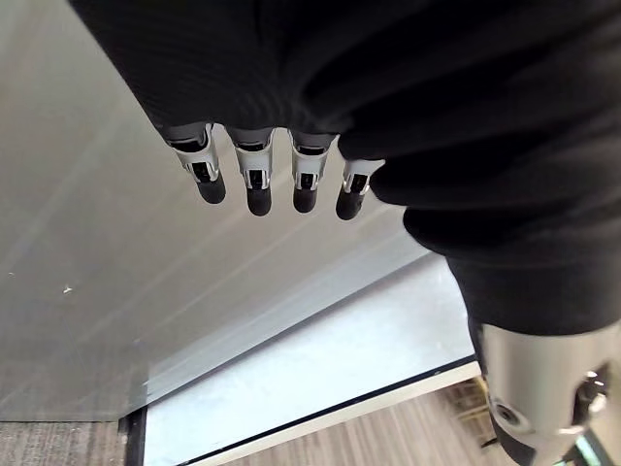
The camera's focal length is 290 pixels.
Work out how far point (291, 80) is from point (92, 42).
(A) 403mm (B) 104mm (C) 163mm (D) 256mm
B
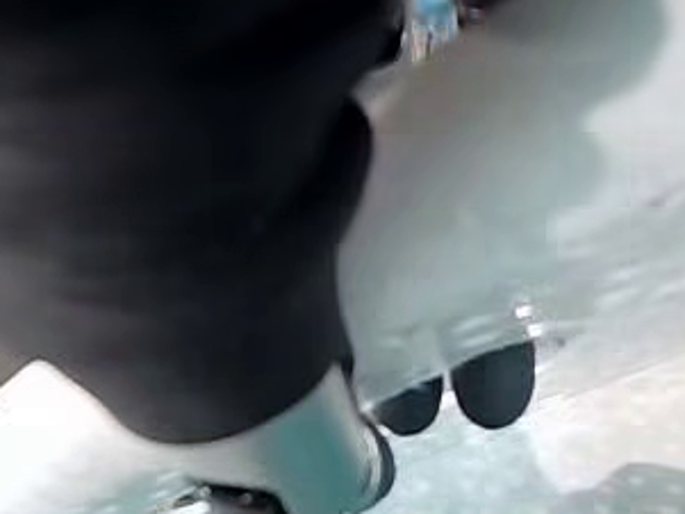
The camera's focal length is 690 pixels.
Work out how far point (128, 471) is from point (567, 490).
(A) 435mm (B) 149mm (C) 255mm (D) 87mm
B
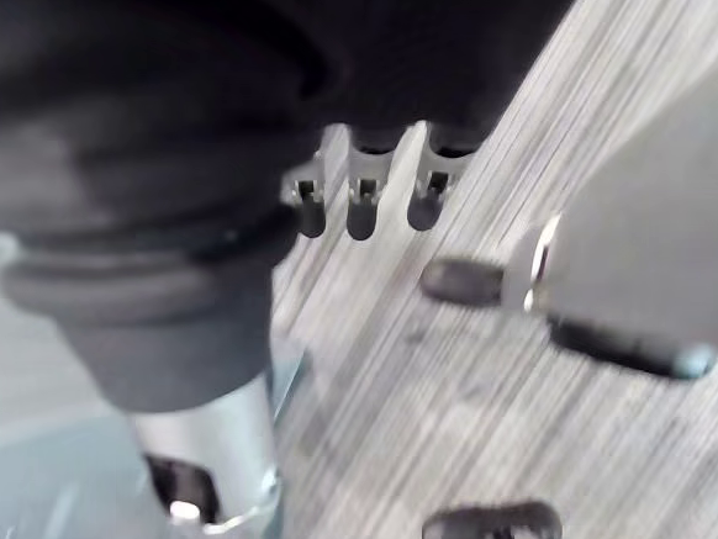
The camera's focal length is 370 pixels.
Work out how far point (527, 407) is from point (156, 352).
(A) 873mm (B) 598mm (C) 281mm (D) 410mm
B
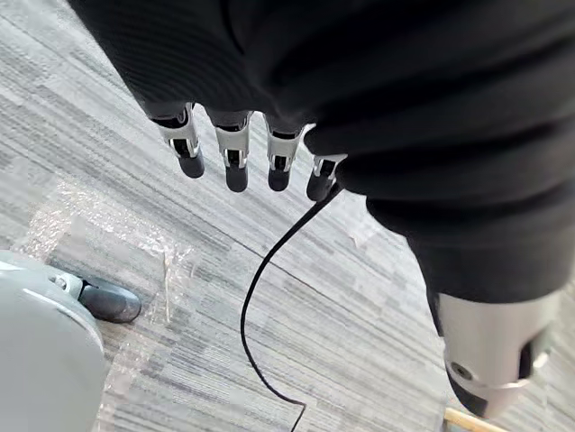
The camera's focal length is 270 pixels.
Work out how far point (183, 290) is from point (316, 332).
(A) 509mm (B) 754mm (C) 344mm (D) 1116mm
C
